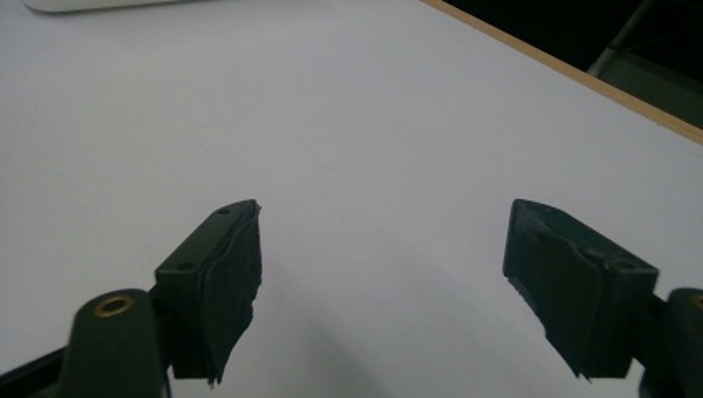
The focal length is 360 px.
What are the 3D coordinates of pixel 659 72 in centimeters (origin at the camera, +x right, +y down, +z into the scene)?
(113.9, -46.8, 132.3)

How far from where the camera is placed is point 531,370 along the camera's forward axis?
0.14 meters

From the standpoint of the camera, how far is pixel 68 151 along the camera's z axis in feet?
0.57

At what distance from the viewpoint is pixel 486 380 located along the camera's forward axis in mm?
139

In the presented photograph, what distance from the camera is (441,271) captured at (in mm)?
169

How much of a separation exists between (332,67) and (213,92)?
9.5cm

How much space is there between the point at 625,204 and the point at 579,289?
0.21 m

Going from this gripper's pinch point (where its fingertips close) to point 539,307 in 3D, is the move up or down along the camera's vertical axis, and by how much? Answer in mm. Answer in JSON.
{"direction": "down", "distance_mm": 19}

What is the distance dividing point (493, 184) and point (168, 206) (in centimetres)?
18.0

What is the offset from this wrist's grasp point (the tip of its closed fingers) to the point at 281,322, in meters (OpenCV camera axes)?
(-0.036, 0.041, 0.027)

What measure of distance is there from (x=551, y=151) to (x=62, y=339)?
0.945 ft

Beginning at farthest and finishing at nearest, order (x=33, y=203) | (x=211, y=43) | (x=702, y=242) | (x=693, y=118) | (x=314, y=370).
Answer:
(x=693, y=118) > (x=211, y=43) > (x=702, y=242) > (x=33, y=203) > (x=314, y=370)

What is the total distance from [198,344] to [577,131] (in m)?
0.31

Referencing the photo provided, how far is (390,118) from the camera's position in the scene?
24.6cm

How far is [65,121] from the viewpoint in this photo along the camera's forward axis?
0.615 ft

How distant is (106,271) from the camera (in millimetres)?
139

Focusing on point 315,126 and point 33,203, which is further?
point 315,126

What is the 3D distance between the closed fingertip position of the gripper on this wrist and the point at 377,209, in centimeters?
7.5

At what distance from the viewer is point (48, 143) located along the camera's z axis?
176mm

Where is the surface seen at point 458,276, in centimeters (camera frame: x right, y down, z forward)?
(5.1, 3.6, 16.9)

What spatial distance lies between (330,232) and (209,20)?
22.7 cm

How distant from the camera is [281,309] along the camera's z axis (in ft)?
0.47

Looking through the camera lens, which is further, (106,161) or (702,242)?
(702,242)

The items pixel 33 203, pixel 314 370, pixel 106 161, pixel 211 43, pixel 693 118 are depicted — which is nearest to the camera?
pixel 314 370

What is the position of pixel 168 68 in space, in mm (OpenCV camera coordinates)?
(-120, -86, 236)

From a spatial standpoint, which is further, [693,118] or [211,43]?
[693,118]

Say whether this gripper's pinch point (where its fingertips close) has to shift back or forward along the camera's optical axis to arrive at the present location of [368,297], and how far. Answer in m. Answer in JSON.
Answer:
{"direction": "forward", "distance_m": 0.041}
